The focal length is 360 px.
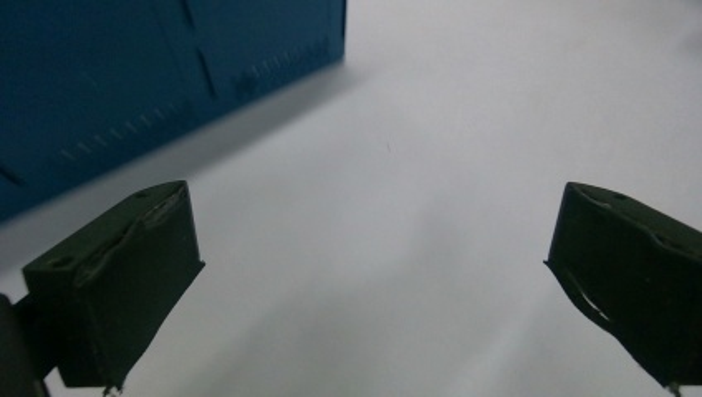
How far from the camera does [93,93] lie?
0.135 m

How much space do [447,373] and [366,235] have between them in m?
0.059

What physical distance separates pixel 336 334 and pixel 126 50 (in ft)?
0.430

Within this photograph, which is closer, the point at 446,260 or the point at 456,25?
the point at 446,260

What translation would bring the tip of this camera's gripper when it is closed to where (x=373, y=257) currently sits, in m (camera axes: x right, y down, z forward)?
(-0.001, 0.022, 0.035)

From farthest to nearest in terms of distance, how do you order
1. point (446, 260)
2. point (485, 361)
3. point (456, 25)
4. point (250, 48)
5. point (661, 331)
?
point (456, 25) → point (250, 48) → point (446, 260) → point (485, 361) → point (661, 331)

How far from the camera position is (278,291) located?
0.448ft

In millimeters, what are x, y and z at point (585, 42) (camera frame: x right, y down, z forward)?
(161, -108, 245)

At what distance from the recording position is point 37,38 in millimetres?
114

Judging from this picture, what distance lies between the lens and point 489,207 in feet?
0.537

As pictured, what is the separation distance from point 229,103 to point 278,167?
4.5cm

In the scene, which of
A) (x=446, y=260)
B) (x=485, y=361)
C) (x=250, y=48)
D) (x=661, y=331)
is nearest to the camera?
(x=661, y=331)

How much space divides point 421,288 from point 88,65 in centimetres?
14.8

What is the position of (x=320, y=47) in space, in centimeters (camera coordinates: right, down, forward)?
(-1.7, -8.4, 19.8)

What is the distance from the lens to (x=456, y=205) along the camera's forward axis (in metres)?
0.163

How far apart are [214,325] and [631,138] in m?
0.228

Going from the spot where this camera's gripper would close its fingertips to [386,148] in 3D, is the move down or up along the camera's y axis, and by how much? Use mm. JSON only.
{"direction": "up", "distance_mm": 27}

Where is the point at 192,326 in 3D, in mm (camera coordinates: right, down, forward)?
(-56, 46, 128)

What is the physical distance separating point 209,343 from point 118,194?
81 mm

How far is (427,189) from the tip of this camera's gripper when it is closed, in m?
0.062

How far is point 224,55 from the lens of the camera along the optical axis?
0.161 m

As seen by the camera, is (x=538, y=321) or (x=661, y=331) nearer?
(x=661, y=331)

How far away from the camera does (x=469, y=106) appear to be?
201mm

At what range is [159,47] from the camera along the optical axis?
0.140 m

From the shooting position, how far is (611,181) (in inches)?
7.02

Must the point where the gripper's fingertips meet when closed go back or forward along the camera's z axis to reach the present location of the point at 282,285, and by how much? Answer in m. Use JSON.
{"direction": "forward", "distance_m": 0.027}

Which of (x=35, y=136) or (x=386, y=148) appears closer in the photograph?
(x=35, y=136)
